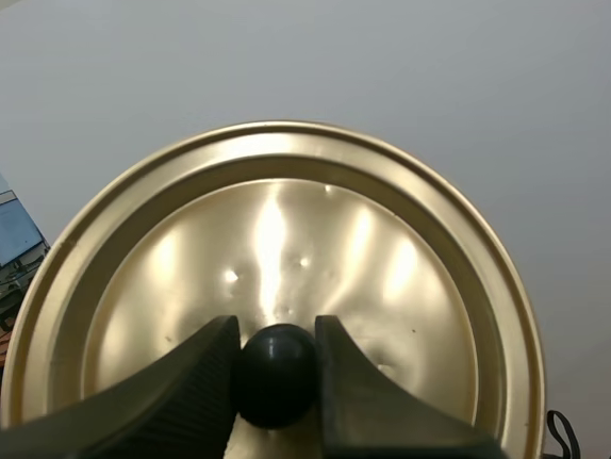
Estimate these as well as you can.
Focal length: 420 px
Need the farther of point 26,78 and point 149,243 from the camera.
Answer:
Probably point 26,78.
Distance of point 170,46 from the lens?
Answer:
It's roughly 18.3 in from the lens.
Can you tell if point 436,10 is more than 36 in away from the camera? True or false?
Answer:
False
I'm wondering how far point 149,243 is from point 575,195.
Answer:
Approximately 17.4 in.
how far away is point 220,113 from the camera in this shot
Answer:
Its depth is about 18.9 in.
